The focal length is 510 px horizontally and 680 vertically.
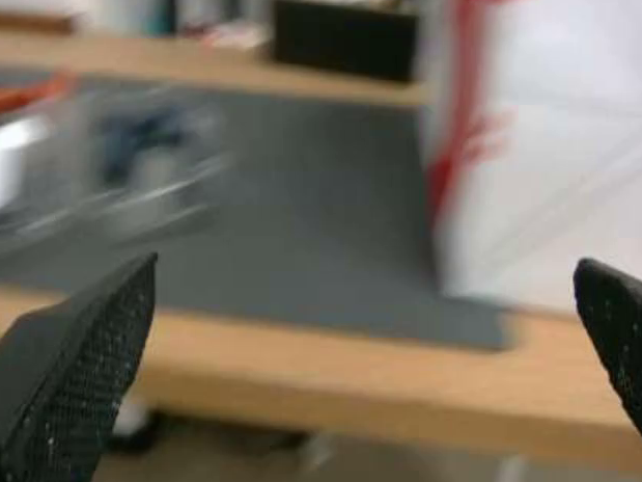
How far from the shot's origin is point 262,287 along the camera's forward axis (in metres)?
0.301

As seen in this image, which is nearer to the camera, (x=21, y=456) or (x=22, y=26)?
(x=21, y=456)

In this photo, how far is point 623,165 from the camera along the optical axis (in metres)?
0.262

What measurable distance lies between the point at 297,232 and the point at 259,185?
7.4cm

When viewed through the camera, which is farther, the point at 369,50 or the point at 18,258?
the point at 369,50

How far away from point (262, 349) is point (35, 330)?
0.582ft

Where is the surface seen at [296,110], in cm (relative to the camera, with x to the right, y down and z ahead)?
(-2.9, -11.2, 58.5)

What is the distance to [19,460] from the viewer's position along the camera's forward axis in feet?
0.224

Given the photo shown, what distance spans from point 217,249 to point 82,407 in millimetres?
247

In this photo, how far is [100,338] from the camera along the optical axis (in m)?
0.092

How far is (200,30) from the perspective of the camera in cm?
118.4

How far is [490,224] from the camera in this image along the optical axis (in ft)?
0.932

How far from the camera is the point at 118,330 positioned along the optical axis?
0.099 meters

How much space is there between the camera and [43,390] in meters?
0.076

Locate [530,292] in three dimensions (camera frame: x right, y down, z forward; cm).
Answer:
(12.3, 2.3, 29.4)

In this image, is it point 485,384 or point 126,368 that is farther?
point 485,384

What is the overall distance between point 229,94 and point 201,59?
0.166m

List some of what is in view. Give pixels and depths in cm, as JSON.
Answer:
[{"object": "container", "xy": [70, 173], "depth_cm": 40.4}]
